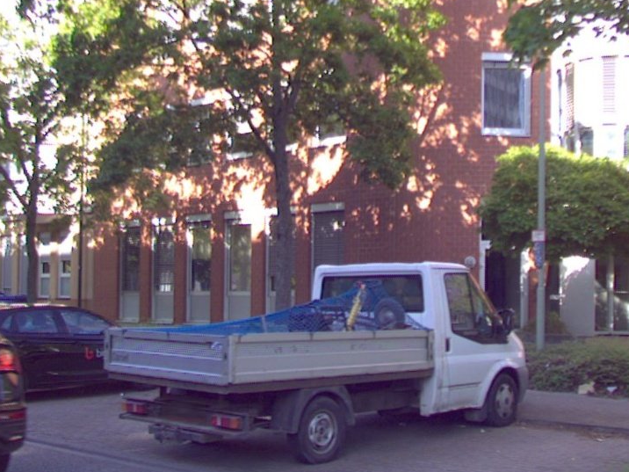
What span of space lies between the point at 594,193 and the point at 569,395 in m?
5.26

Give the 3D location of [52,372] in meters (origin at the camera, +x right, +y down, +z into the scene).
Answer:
(-1.74, 0.88, 5.80)

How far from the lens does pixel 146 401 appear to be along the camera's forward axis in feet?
27.8

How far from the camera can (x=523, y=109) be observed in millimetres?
22092

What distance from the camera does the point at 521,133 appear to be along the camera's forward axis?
21833 millimetres

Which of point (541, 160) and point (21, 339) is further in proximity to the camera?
point (541, 160)

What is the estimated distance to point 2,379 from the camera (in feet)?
18.3

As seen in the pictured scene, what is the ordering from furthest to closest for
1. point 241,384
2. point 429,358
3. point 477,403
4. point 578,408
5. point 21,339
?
point 578,408
point 477,403
point 429,358
point 241,384
point 21,339

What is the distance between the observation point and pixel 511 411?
34.0 feet

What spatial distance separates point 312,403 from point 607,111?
50.3 feet

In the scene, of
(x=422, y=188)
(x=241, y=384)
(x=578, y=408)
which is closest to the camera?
(x=241, y=384)

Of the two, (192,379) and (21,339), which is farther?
(192,379)

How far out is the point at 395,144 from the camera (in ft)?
59.0

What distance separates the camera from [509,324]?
1021 cm

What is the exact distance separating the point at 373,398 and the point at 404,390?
21.2 inches

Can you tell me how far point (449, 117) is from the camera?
2178 cm

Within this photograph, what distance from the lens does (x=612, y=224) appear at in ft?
51.9

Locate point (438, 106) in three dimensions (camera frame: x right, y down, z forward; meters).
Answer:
(3.07, -3.08, 21.80)

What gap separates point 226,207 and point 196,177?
1661 millimetres

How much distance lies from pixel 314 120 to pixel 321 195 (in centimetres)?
303

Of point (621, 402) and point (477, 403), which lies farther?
point (621, 402)

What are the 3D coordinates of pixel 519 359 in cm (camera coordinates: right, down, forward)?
(250, 146, 1061)

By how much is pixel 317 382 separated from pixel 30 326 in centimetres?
301
